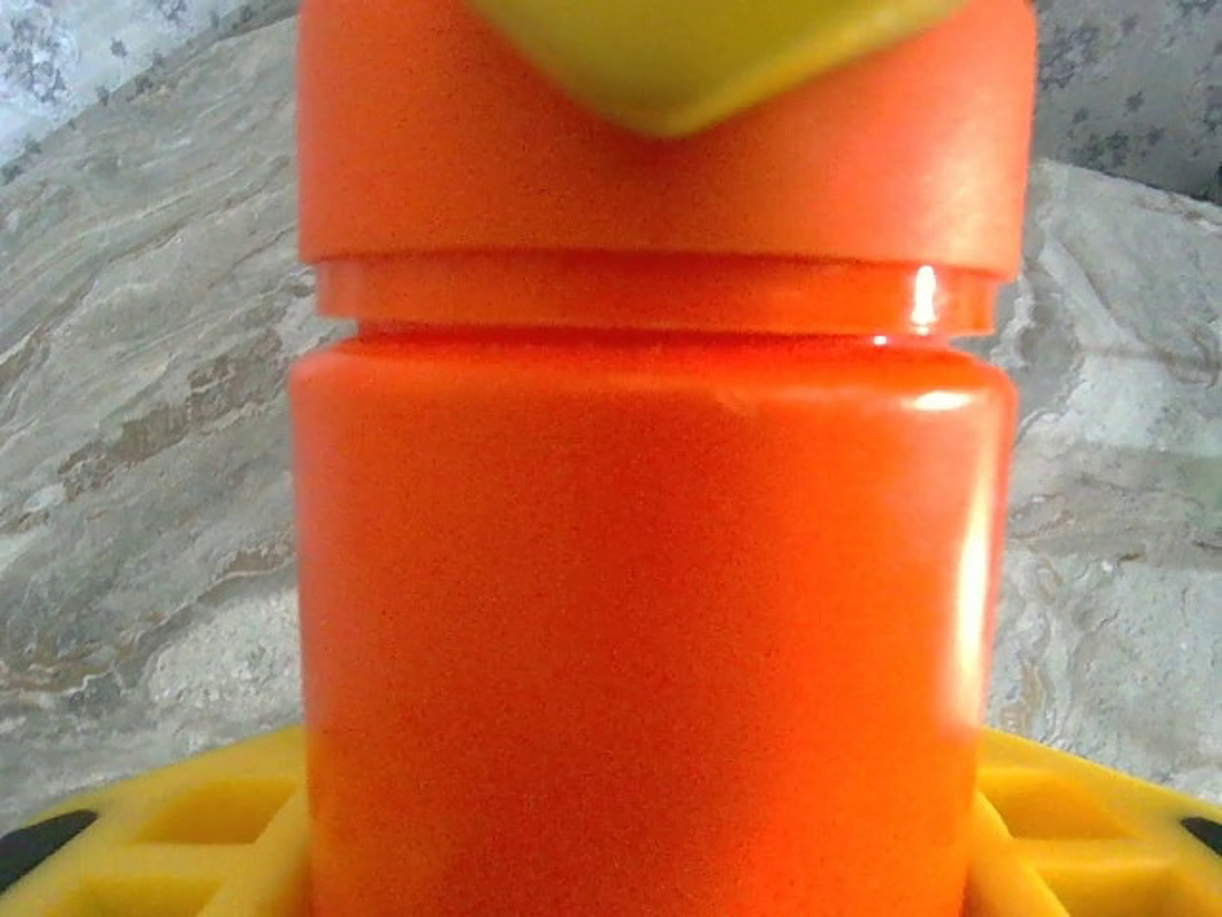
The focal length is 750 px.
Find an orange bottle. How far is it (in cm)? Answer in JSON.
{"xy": [652, 449], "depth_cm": 4.6}
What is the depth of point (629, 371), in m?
0.046
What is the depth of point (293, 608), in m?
0.316
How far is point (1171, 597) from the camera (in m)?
0.336
